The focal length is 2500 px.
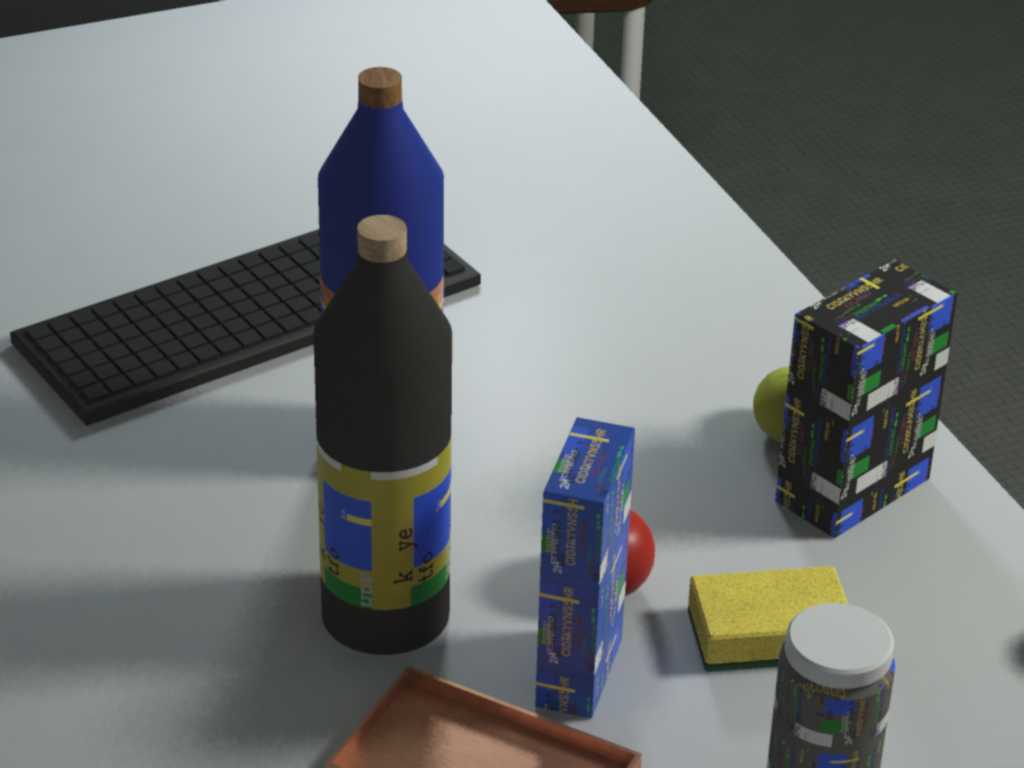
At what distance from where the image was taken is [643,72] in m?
4.124

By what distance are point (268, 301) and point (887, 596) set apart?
563mm

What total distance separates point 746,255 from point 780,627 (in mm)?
509

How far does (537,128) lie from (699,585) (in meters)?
0.681

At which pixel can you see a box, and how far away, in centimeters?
[583, 566], 155.9 centimeters

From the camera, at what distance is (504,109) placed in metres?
2.285

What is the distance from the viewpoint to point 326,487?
63.74 inches

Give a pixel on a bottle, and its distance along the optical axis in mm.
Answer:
(384,451), 1578 mm

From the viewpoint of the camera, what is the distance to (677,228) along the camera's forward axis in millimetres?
2125

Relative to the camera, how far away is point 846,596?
68.41 inches

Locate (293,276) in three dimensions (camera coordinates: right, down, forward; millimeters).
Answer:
(-177, -87, 2021)

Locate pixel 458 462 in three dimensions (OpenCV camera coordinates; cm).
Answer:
(-4.0, 5.8, 185.2)

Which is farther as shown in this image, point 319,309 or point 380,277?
point 319,309

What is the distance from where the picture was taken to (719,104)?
404.2cm

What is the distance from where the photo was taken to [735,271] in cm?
207.2

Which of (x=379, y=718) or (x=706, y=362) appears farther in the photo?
(x=706, y=362)

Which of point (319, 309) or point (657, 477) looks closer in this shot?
point (657, 477)

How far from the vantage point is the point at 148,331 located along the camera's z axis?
1953 mm

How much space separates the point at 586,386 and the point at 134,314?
1.189 ft
